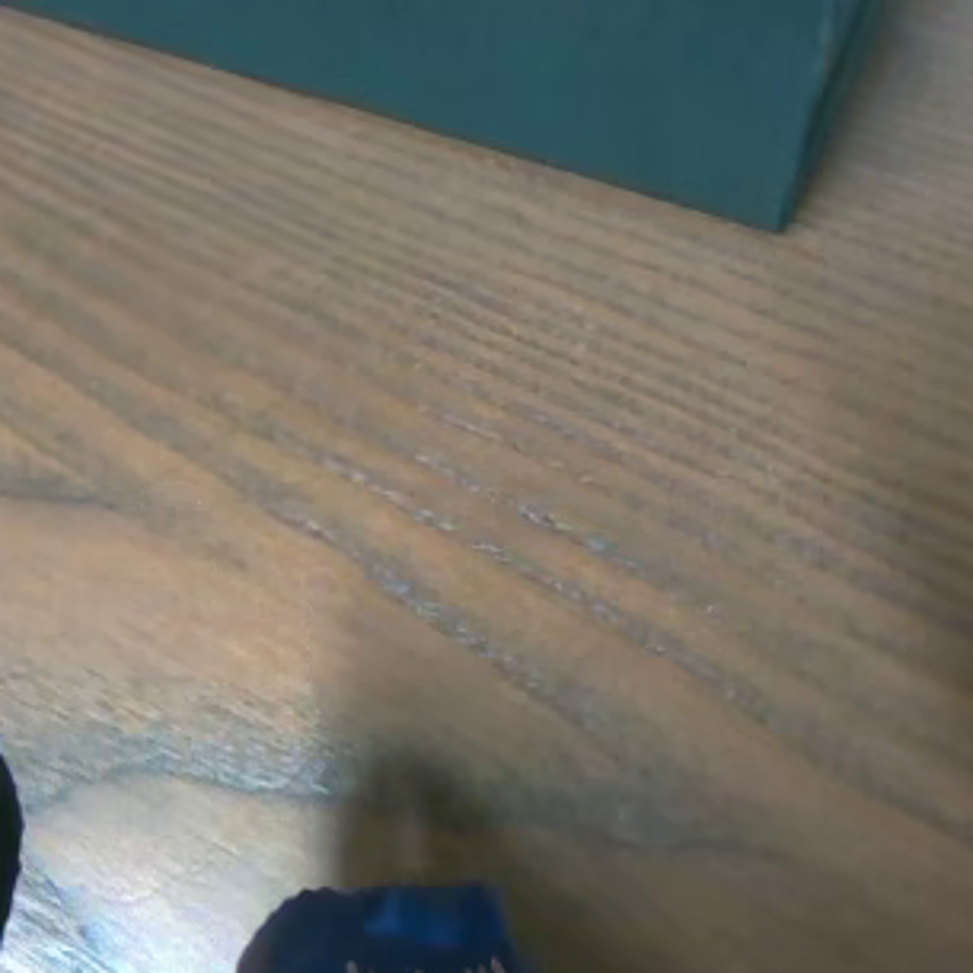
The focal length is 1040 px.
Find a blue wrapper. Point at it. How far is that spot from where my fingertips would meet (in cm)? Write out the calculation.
Where the fingertips would meet: at (505, 816), depth ≈ 9.5 cm
Blue wrapper: at (390, 961), depth ≈ 11.7 cm
Ahead = object depth − fingertip depth = 11.7 − 9.5 = 2.2 cm
Right of the fingertips ≈ -1.3 cm
Down from the fingertips ≈ 2.5 cm
Total distance = √(ahead² + right² + down²) = √(2.2² + (-1.3)² + 2.5²) = 3.6 cm
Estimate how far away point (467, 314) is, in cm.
18.4
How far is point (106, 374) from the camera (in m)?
0.182
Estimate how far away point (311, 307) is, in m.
0.186
